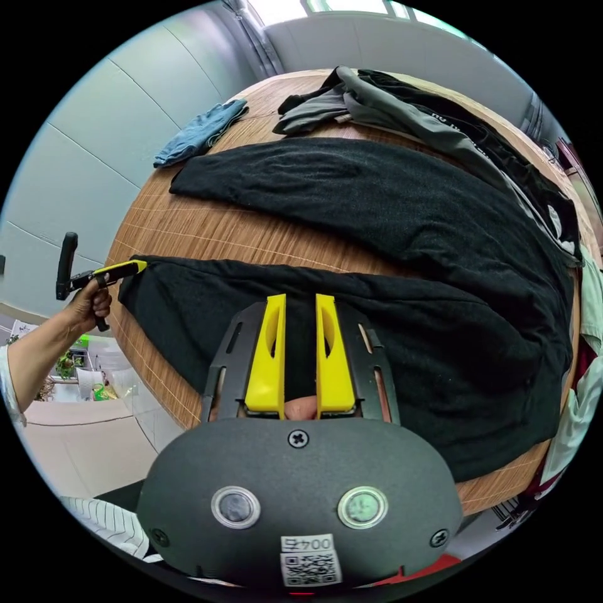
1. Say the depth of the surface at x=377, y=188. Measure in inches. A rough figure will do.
Around 7 inches
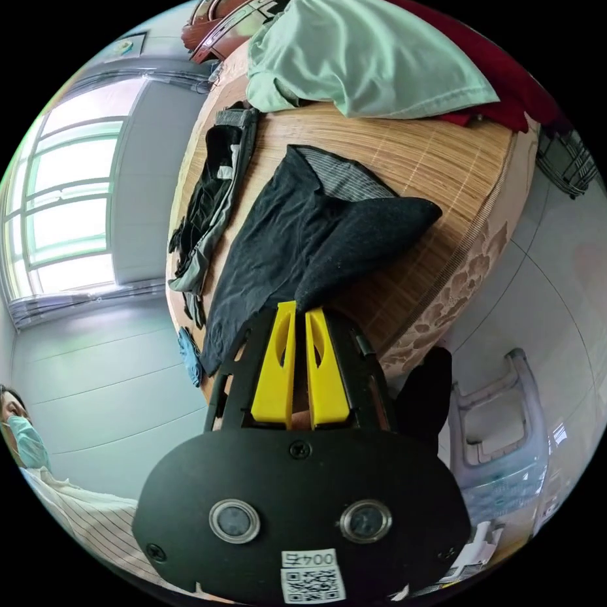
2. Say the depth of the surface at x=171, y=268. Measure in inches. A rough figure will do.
Around 48 inches
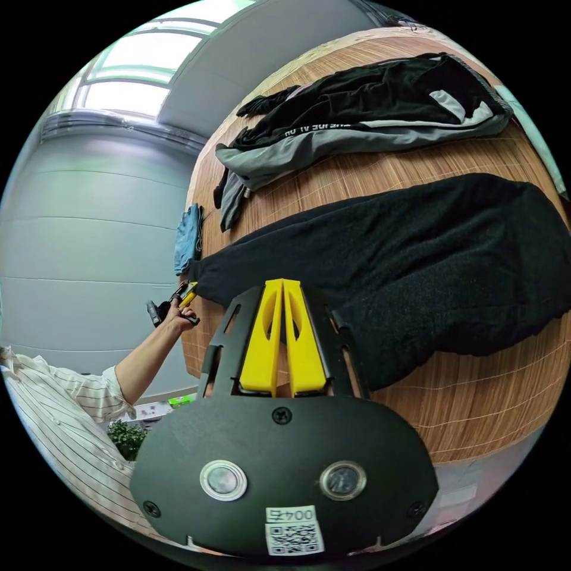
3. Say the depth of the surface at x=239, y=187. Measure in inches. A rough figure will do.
Around 17 inches
